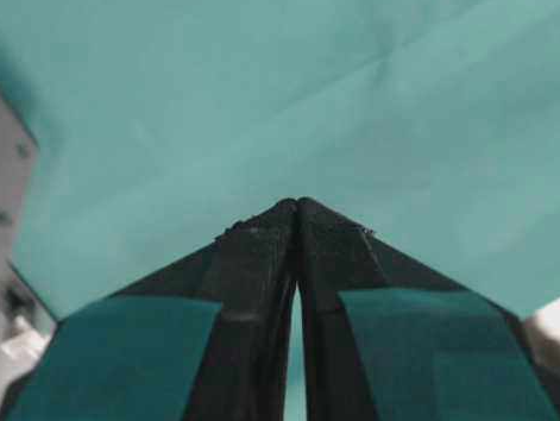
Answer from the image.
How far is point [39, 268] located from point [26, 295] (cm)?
1.6 cm.

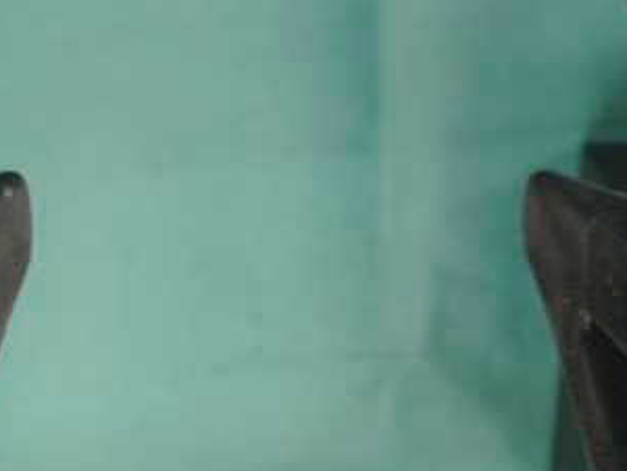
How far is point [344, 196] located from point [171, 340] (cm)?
7.8 cm.

